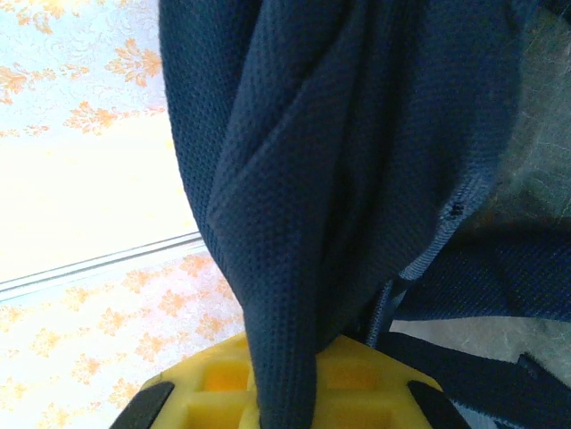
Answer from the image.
**I'd like to know which is nearer the camera: the student bag at pixel (312, 179) or the spot at (100, 172).**
The student bag at pixel (312, 179)

**If I'm looking through this camera, how far away is the spot at (31, 235) (cm)?**
~56.4 cm

**Camera-to-spot at (20, 304) range (cm)?**
~68.9 cm

